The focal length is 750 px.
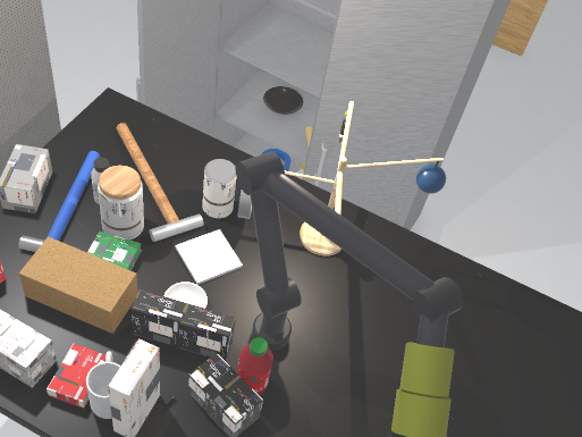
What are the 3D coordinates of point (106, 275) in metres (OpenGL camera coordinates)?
(-0.343, -0.105, -1.384)

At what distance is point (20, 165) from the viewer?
60.27 inches

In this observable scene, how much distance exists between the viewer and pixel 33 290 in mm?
1389

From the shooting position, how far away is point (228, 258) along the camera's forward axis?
153.1 centimetres

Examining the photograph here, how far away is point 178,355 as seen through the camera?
1.385m

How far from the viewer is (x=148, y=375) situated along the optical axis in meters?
1.198

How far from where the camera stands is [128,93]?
2829 millimetres

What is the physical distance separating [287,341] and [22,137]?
3.066ft

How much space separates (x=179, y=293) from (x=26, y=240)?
319 millimetres

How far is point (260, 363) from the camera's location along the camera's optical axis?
4.175 feet

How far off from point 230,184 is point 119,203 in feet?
0.751

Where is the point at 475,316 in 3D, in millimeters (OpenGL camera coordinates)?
(379, -200, -1531)

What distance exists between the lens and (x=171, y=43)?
6.458 ft

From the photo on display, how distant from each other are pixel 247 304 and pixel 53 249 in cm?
38.4

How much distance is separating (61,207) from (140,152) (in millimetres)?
218

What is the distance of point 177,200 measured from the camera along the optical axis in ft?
5.314

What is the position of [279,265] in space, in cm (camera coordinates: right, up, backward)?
(-2.0, -8.0, -128.5)
